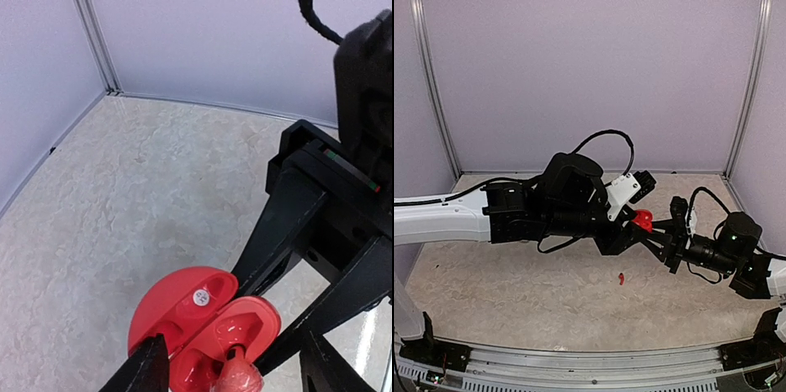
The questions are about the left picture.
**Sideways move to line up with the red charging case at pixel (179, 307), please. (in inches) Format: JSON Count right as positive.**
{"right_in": -0.7}

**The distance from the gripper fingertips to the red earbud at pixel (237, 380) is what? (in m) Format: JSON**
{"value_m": 0.016}

